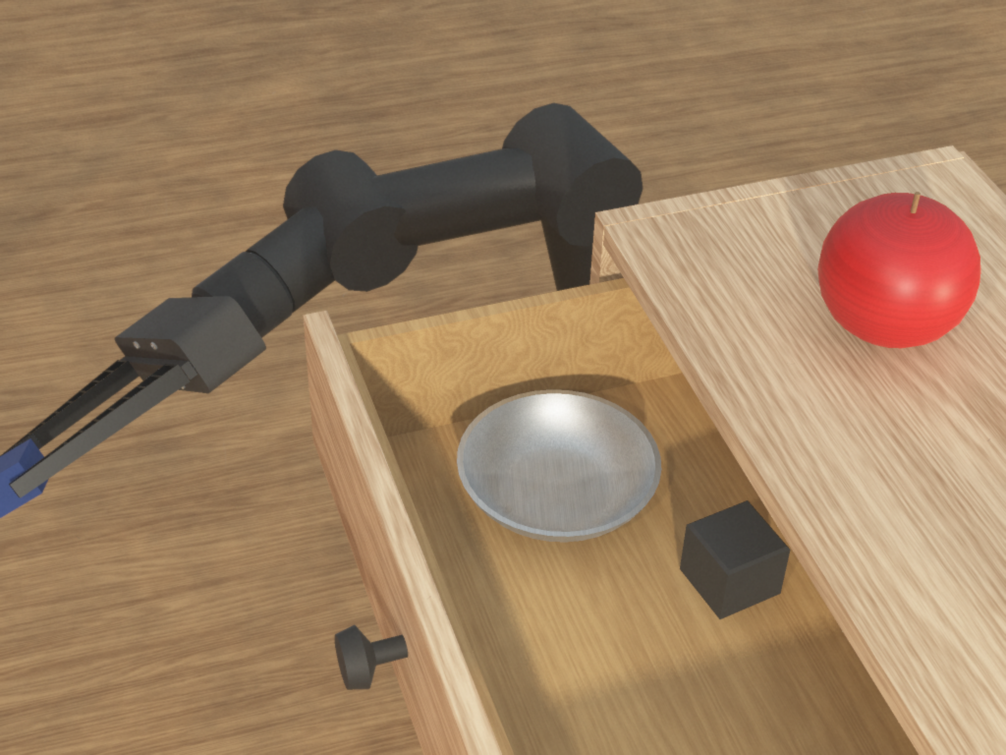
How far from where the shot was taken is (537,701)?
2.317 ft

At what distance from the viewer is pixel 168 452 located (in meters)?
1.41

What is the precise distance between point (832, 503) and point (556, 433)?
19.4 cm

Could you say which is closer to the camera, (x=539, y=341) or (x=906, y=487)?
(x=906, y=487)

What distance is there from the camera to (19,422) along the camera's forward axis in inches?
56.44

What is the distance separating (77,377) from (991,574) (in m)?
1.04

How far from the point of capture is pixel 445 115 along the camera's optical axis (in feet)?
5.97

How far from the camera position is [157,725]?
1197mm

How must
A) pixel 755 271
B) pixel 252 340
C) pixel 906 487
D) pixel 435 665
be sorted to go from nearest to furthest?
pixel 435 665 → pixel 906 487 → pixel 755 271 → pixel 252 340

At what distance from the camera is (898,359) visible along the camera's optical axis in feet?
2.40

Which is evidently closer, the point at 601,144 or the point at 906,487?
the point at 906,487

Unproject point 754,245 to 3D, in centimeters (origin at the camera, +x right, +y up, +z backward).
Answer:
(12.6, 6.6, -79.2)

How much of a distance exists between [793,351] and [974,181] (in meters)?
0.18

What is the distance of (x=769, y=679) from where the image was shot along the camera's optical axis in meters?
0.72

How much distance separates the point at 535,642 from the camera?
730 mm

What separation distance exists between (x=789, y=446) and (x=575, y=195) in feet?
1.07

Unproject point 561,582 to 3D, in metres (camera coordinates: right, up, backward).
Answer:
(0.028, -0.099, -0.757)
